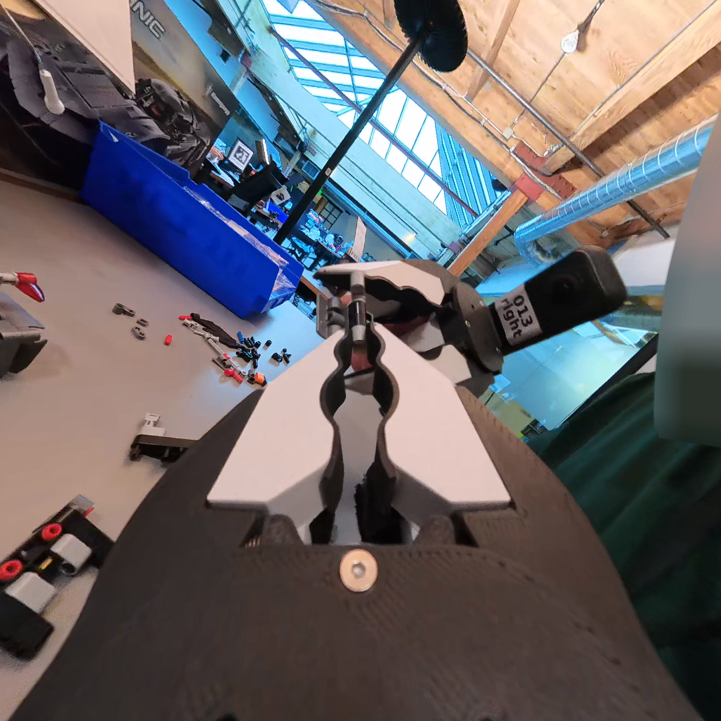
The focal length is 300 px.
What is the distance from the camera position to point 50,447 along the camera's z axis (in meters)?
0.16

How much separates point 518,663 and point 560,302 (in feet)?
0.68

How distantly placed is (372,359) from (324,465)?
6.2cm

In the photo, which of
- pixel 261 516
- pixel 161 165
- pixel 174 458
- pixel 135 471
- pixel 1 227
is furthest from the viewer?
pixel 161 165

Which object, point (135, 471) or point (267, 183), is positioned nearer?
point (135, 471)

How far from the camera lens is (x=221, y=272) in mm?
441

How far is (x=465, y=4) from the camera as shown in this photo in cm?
289.5

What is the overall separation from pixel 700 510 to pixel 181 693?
29.7cm

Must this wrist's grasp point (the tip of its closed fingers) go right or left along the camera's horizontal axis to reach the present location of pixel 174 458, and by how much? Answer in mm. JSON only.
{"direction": "left", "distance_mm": 124}

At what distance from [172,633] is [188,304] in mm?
413

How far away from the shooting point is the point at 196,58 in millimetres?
447

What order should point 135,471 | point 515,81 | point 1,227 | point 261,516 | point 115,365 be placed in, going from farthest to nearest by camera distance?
point 515,81, point 1,227, point 115,365, point 135,471, point 261,516

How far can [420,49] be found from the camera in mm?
1426

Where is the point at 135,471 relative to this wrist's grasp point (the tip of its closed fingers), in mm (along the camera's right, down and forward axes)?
(-135, 82, 29)

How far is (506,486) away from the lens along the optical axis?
6.6 cm

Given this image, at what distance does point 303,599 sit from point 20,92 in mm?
531

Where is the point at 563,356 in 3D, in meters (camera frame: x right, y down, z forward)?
(2.694, -0.047, 4.023)

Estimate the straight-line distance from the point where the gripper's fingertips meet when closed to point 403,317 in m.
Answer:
0.08

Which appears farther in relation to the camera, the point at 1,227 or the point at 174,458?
the point at 1,227

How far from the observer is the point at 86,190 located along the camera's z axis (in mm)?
410

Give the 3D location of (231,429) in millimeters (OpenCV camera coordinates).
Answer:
(-34, 18, 80)

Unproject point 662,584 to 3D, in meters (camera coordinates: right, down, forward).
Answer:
(0.186, 0.138, 0.186)

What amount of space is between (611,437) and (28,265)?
53.8 cm

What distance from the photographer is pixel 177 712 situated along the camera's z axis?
0.04 metres

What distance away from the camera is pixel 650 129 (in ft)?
8.57

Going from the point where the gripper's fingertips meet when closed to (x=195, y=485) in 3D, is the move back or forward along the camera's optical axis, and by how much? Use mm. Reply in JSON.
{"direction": "back", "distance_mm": 85}
